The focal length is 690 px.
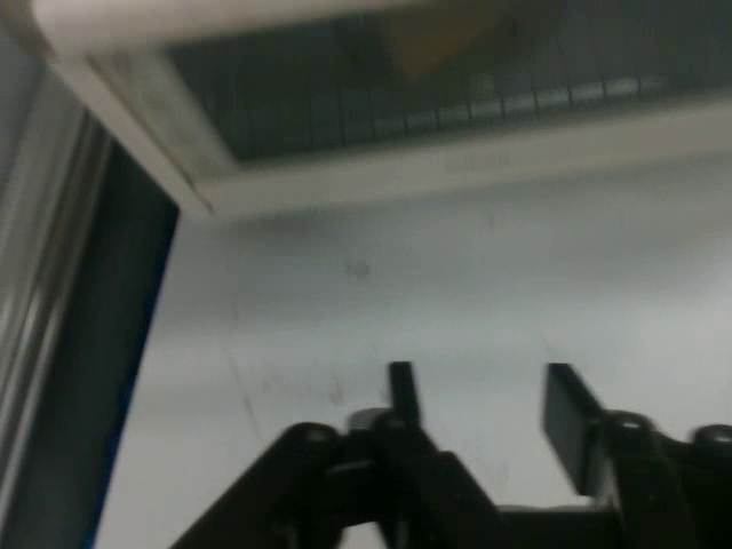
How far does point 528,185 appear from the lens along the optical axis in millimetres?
519
